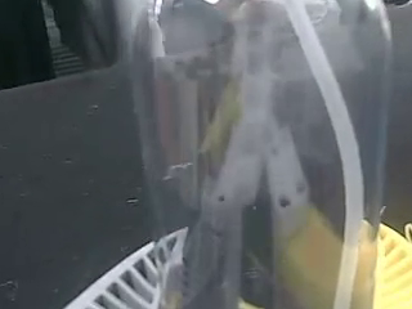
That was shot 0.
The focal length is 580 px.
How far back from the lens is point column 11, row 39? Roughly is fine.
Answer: 1.39 meters.
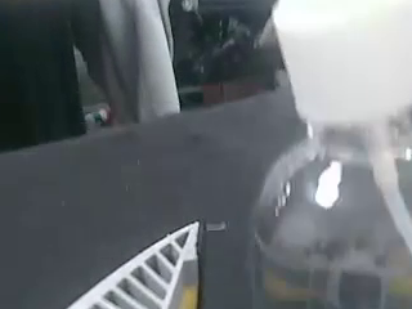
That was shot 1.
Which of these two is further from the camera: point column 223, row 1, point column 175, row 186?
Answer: Point column 223, row 1.
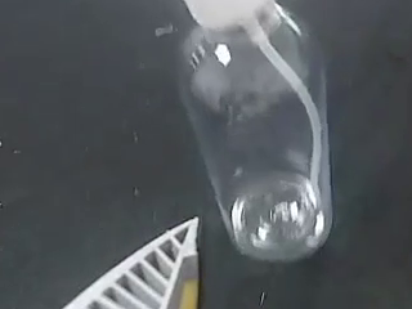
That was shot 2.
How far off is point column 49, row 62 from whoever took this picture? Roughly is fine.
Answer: 0.32 meters.
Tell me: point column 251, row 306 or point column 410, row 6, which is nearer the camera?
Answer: Point column 251, row 306.
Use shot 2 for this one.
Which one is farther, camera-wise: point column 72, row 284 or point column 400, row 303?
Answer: Point column 72, row 284.
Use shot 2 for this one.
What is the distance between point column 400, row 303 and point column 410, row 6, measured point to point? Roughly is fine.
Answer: 0.16 meters.
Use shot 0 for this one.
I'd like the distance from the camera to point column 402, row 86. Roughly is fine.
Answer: 0.33 meters.
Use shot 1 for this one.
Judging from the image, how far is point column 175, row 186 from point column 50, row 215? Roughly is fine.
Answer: 0.07 meters.
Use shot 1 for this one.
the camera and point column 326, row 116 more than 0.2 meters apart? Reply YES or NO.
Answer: NO.
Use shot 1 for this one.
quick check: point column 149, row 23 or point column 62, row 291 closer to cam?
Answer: Point column 62, row 291.
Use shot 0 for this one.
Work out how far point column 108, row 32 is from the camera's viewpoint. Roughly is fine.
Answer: 1.69 meters.
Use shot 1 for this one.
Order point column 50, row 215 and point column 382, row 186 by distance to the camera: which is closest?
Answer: Point column 382, row 186.
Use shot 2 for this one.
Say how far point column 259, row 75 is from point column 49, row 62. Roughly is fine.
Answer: 0.20 meters.
